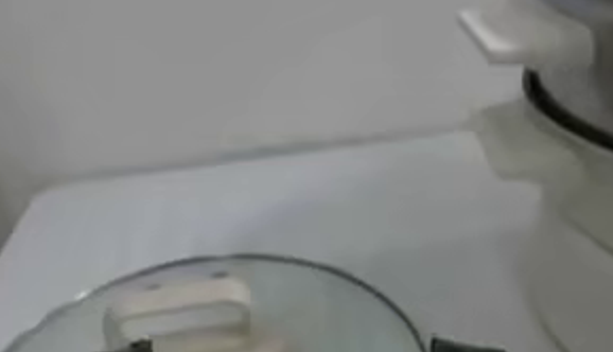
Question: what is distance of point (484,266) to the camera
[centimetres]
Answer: Approximately 50.7 centimeters

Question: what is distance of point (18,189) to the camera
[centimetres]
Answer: Approximately 72.4 centimeters

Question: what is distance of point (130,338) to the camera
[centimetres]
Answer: Approximately 39.0 centimeters

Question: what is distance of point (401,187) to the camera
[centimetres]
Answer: Approximately 62.9 centimeters

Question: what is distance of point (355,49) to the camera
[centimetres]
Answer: Approximately 69.2 centimeters

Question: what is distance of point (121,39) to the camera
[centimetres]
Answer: Approximately 67.0 centimeters

